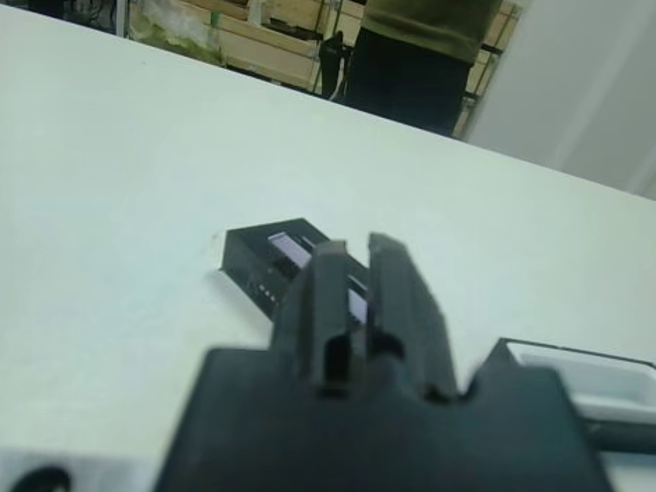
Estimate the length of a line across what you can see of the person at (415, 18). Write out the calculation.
True size ≈ 30.2 cm
Edges: (366, 3), (481, 40)
Size in pixels = √((481 − 366)² + (40 − 3)²) = 121 px
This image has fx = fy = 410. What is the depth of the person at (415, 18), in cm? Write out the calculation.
Depth = focal length × true size ÷ size in pixels = 410 × 30.2 ÷ 121 = 102.3 cm
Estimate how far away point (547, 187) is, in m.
0.58
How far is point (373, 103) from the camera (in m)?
1.10
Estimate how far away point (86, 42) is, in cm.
50.5
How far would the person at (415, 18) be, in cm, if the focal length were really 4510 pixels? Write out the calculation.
Depth = focal length × true size ÷ size in pixels = 4510 × 30.2 ÷ 121 = 1125.6 cm
